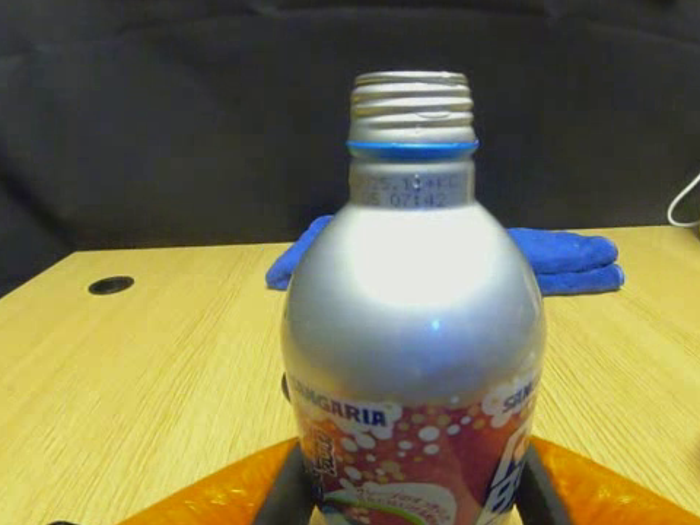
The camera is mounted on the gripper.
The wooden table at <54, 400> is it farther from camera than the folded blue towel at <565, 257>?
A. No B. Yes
A
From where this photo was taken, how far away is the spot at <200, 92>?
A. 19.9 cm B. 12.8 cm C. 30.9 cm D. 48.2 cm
D
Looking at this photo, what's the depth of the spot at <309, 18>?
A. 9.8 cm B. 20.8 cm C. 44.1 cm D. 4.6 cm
C
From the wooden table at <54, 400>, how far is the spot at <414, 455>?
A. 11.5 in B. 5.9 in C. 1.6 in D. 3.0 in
A
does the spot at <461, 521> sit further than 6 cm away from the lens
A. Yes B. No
A
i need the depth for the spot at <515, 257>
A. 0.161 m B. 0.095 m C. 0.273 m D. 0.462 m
B
